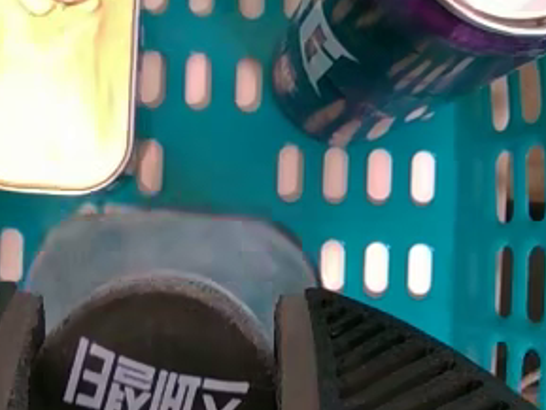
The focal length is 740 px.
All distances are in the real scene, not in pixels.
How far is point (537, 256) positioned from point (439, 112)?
0.250ft

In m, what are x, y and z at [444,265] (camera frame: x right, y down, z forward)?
(0.069, 0.025, 0.303)

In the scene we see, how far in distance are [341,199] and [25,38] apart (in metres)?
0.135

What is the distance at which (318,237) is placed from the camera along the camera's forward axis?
0.298 metres

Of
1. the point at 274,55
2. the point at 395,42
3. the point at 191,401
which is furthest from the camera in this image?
the point at 274,55

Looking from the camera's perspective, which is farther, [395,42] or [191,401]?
[395,42]

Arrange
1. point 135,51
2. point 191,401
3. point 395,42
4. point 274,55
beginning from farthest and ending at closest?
point 274,55 > point 135,51 > point 395,42 > point 191,401

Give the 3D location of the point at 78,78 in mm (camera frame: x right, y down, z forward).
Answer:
(-64, -41, 239)

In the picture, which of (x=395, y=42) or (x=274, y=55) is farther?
(x=274, y=55)

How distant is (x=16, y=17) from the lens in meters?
0.237

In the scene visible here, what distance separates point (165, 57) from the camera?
293 millimetres

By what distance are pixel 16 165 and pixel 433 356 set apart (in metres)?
0.171

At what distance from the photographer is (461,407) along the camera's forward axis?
0.093 m

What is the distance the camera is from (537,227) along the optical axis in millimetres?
252

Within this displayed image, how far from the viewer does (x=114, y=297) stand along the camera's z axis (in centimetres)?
11.0

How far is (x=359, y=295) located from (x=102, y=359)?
0.200m

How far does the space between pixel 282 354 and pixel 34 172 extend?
15.5 cm

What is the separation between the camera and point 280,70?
27.1 cm

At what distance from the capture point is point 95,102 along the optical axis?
23.9 centimetres

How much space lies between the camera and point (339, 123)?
0.257m

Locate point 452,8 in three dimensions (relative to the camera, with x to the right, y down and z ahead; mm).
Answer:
(35, -38, 150)

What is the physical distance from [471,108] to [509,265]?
0.209 feet
